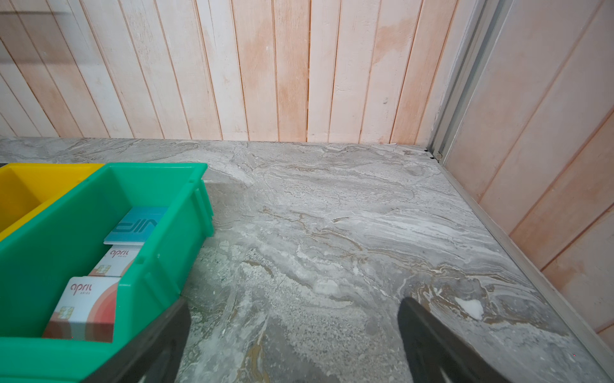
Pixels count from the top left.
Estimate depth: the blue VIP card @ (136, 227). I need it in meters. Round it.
0.25 meters.
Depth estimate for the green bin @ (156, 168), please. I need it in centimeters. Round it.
24 centimeters.
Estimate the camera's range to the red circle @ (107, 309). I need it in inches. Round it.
7 inches.
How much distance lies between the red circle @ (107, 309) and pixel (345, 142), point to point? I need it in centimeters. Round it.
46 centimeters.
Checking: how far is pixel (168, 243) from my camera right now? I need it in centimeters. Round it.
18 centimeters.
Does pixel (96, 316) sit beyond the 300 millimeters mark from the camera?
No.
